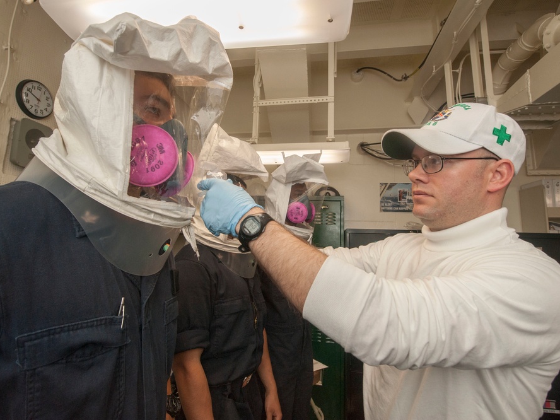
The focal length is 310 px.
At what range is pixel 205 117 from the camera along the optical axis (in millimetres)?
1082

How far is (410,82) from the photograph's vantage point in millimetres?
3708

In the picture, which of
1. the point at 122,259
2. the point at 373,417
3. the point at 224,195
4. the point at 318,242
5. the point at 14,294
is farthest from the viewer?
the point at 318,242

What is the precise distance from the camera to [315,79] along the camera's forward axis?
3855 millimetres

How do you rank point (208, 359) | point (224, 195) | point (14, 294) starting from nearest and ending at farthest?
point (14, 294), point (224, 195), point (208, 359)

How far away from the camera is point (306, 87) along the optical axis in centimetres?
277

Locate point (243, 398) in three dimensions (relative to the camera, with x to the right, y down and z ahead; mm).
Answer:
(-174, 912, 1525)

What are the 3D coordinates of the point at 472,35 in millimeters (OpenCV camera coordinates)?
(1628, -1482, 2602)

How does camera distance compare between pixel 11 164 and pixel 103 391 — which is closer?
pixel 103 391

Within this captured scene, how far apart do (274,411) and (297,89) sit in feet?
7.98

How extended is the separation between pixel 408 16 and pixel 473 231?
9.66 feet

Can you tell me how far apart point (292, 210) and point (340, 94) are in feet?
8.23

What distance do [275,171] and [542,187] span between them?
2763mm

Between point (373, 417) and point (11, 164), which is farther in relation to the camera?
point (11, 164)

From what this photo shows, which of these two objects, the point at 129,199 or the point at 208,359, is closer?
the point at 129,199

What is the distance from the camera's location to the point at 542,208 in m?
2.94

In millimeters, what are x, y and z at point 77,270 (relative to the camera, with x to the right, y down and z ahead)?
(-433, 131, 687)

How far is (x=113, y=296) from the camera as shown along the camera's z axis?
0.74 m

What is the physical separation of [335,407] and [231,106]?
3.46 m

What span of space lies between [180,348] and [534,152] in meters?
3.85

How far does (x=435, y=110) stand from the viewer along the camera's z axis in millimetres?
3331

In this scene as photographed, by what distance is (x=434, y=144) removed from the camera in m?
1.08

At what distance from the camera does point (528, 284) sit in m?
0.77
